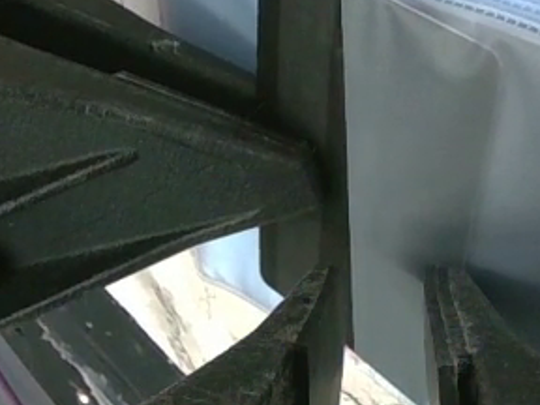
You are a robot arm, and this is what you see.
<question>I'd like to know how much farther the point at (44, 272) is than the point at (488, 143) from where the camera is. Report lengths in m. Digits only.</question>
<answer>0.050</answer>
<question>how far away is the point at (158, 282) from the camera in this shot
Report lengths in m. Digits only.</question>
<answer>0.288</answer>
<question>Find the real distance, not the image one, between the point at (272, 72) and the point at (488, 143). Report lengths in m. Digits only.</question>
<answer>0.052</answer>
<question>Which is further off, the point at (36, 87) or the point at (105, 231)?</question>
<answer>point at (105, 231)</answer>
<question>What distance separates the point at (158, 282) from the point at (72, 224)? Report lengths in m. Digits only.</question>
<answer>0.121</answer>
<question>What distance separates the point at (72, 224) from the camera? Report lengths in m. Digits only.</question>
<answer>0.170</answer>
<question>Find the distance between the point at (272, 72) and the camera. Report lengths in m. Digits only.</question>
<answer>0.163</answer>
